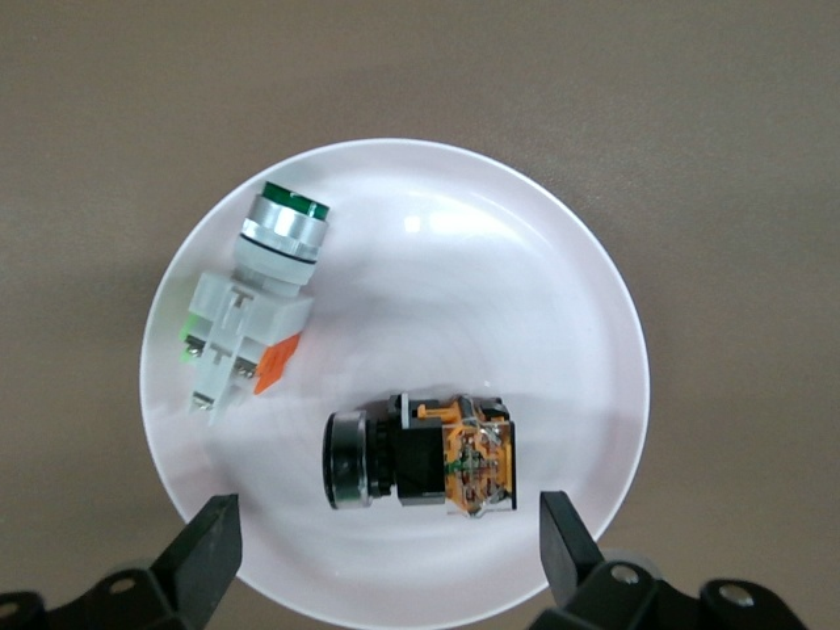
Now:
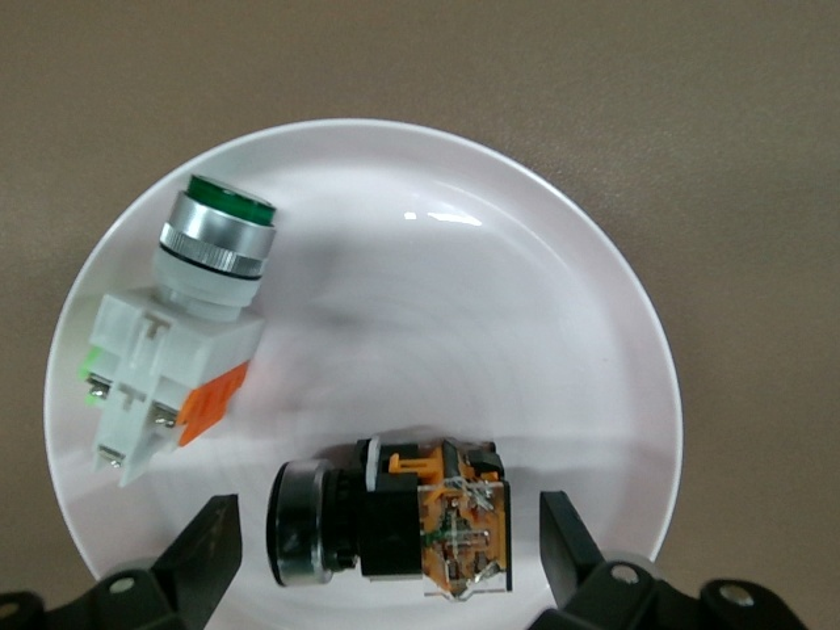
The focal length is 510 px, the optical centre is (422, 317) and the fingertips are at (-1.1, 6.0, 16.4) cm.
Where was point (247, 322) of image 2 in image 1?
[304, 298]
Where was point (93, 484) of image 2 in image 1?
[181, 429]
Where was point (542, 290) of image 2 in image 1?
[539, 274]
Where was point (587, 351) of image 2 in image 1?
[575, 324]
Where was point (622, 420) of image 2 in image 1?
[603, 382]
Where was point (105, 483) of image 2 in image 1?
[195, 425]
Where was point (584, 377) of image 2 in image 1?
[572, 345]
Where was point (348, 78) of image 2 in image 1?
[383, 105]
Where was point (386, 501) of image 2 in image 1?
[417, 437]
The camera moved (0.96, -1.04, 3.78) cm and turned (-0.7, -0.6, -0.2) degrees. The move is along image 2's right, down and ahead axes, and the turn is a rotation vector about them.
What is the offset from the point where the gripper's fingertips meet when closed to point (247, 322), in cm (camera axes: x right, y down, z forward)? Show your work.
In image 1: (304, 298)
Lens distortion: small
Corrected for the turn = (304, 298) rotated by (0.7, 0.6, 0.2) degrees = (310, 291)
Shift in x = 310 - 247 = 63 px
Pixels from centre = 310 - 422 = -112 px
Depth = (focal length * move right - pixels from centre * move ahead) / shift = (510 * 0.96 - (-112) * 3.78) / 63 = (489.6 - (-423.36)) / 63 = 912.96 / 63 = 14.5 cm
Right of the camera = (x - centre x) * depth / focal length = (247 - 422) * 14.5 / 510 = -5.0 cm
Down from the camera = (y - centre y) * depth / focal length = (322 - 317) * 14.5 / 510 = 0.1 cm
From the fingertips = (right, down, depth) - fingertips = (-5.0, 0.1, 14.5) - (-1.1, 6.0, 16.4) = (-3.9, -5.9, -1.9) cm
Would closing now pinch that exact spot? no
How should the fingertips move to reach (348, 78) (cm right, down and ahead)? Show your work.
In image 1: (383, 105)
Lens distortion: small
Corrected for the turn = (383, 105) rotated by (0.7, 0.6, 0.2) degrees = (389, 98)
Shift in x = 389 - 348 = 41 px
Pixels from centre = 389 - 422 = -33 px
Depth = (focal length * move right - pixels from centre * move ahead) / shift = (510 * 0.96 - (-33) * 3.78) / 41 = (489.6 - (-124.74)) / 41 = 614.34 / 41 = 15.0 cm
Right of the camera = (x - centre x) * depth / focal length = (348 - 422) * 15.0 / 510 = -2.2 cm
Down from the camera = (y - centre y) * depth / focal length = (78 - 317) * 15.0 / 510 = -7.0 cm
From the fingertips = (right, down, depth) - fingertips = (-2.2, -7.0, 15.0) - (-1.1, 6.0, 16.4) = (-1.1, -13.0, -1.4) cm
Would closing now pinch that exact spot? no
